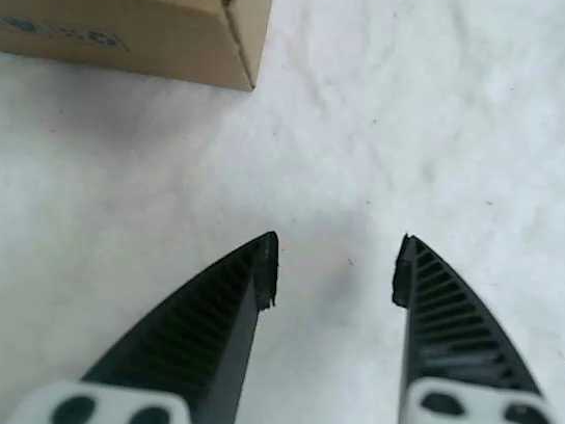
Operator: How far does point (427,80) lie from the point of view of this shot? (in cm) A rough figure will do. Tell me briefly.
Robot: Point (427,80) lies at roughly 16 cm from the camera.
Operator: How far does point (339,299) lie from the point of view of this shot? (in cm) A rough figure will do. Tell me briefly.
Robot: Point (339,299) lies at roughly 15 cm from the camera.
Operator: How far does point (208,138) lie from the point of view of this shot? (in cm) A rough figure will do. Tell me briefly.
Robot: Point (208,138) lies at roughly 16 cm from the camera.
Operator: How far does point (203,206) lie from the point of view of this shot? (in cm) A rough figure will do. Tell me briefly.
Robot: Point (203,206) lies at roughly 16 cm from the camera.
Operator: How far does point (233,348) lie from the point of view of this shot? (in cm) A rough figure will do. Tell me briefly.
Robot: Point (233,348) lies at roughly 10 cm from the camera.
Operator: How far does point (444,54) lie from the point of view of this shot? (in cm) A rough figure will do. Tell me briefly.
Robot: Point (444,54) lies at roughly 16 cm from the camera.
